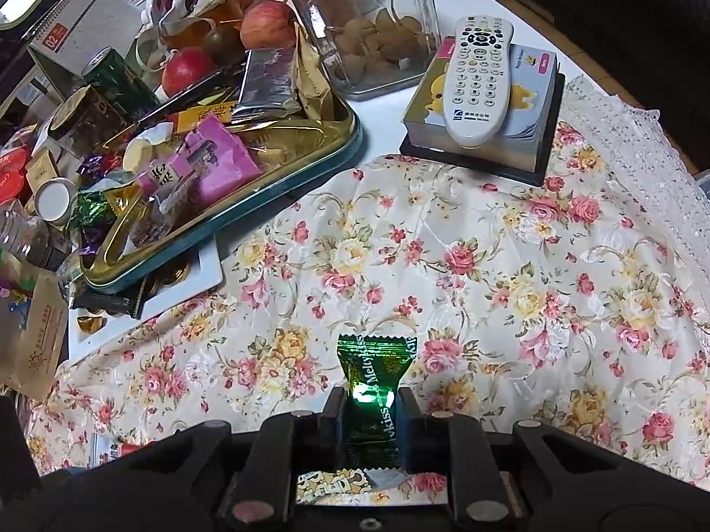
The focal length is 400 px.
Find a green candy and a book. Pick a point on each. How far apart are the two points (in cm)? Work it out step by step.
Green candy: pixel (376, 364), depth ≈ 13.6 cm
Book: pixel (534, 67), depth ≈ 28.8 cm
Difference across the image ≈ 26.7 cm
Depth difference = 28.8 - 13.6 = 15.2 cm
Straight-line distance = √(difference across the image² + depth difference²) = √(26.7² + 15.2²) = 30.7 cm
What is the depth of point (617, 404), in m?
0.224
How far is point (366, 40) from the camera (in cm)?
31.4
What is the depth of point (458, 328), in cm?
27.1
